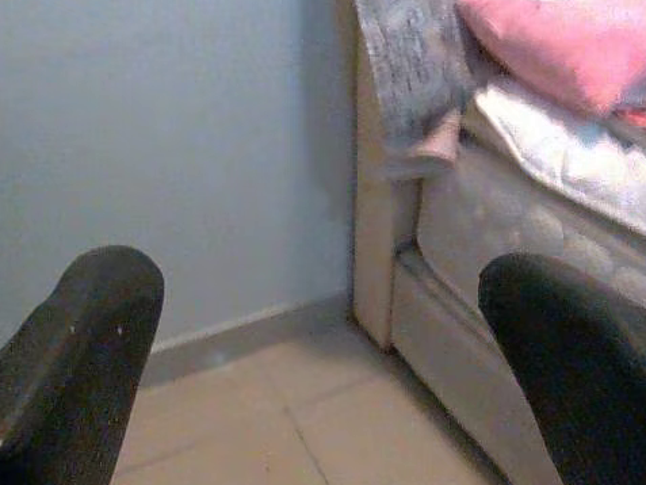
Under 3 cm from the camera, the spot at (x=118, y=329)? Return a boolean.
false
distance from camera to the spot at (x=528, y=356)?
9.1 cm, roughly.
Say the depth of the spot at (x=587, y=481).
7.8 cm.
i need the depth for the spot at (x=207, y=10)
The depth is 82.5 cm.
